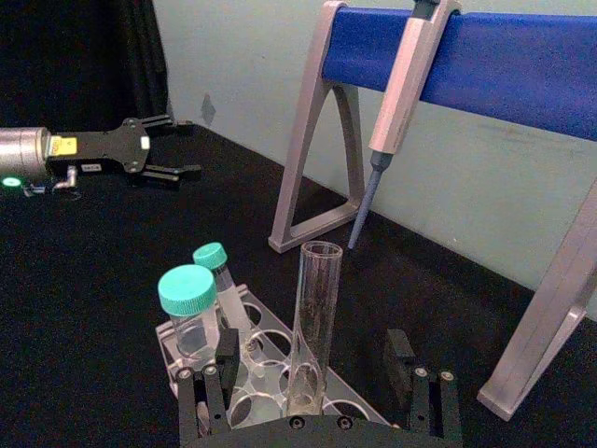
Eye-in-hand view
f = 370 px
is the tube at (312, 318) behind the spot at (555, 314) depth-wise
Write 1 for yes and 0 for no.
=> 0
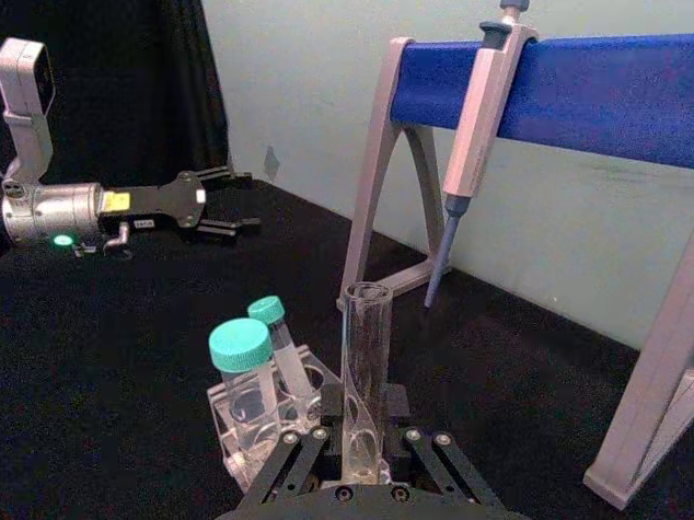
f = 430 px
is the test tube at (366, 359) behind the spot at (573, 291) depth-wise
Write 1 for yes and 0 for no.
=> 0
